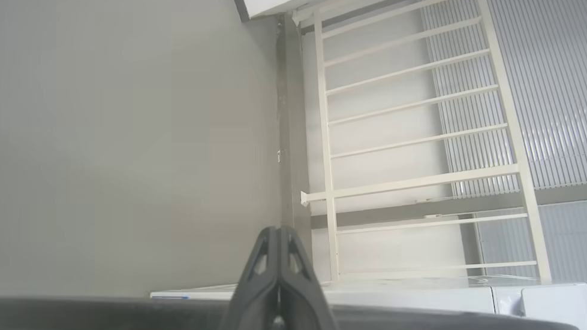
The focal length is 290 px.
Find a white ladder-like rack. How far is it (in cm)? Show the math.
Pixel: (517, 169)
Opposite edges: (323, 160), (520, 126)
Span in pixels = sqrt((520 - 323)**2 + (160 - 126)**2) = 200 px
Actual span ~ 65.5 cm
Depth = focal length * actual span / span in pixels = 290 * 65.5 / 200 = 95.0 cm
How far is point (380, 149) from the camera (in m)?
1.098
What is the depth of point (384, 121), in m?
1.119
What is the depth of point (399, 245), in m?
1.101
